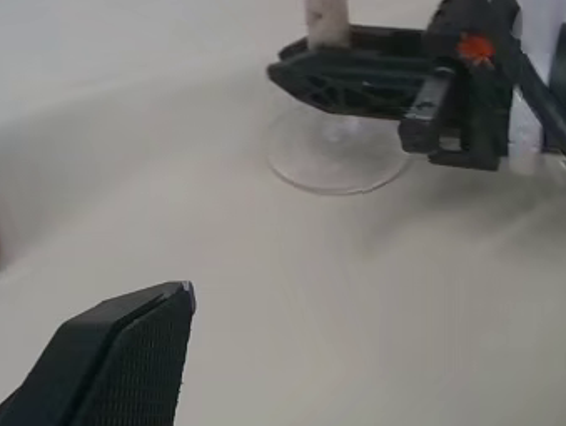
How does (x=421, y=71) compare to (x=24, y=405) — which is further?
(x=421, y=71)

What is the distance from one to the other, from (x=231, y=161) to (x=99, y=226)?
6.6 centimetres

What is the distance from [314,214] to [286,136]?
56 mm

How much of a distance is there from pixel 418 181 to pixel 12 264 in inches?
6.74

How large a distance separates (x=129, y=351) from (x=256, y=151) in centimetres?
24.1

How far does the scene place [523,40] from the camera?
20.6 cm

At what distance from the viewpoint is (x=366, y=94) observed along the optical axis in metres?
0.255

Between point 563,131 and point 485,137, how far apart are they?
4.4 cm

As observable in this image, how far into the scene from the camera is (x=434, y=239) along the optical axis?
0.268 meters

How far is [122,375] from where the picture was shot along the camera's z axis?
0.077m

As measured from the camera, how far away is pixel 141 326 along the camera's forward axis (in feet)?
0.277

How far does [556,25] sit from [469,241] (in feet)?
0.307

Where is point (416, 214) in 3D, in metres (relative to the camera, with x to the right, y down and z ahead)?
(0.057, 0.001, 0.280)

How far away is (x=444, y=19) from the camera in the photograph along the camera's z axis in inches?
8.53

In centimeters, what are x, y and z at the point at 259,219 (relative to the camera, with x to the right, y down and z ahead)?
(-0.9, 0.3, 28.1)

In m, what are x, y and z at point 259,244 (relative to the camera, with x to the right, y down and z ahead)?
(-0.009, 0.013, 0.271)

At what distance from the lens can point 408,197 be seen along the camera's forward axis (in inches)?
11.34

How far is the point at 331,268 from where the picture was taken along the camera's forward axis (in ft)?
0.853

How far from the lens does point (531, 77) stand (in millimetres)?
188
